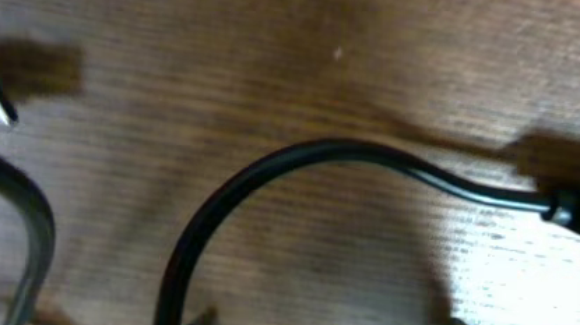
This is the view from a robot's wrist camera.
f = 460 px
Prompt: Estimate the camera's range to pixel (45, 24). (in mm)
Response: 75

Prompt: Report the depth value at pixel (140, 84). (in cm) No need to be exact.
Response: 8

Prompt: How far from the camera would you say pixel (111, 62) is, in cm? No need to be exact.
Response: 8

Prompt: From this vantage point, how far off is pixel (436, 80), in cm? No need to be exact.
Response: 7

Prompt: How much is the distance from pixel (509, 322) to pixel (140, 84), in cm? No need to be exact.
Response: 9

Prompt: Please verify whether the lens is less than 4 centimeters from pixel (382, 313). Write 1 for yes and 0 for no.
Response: 0

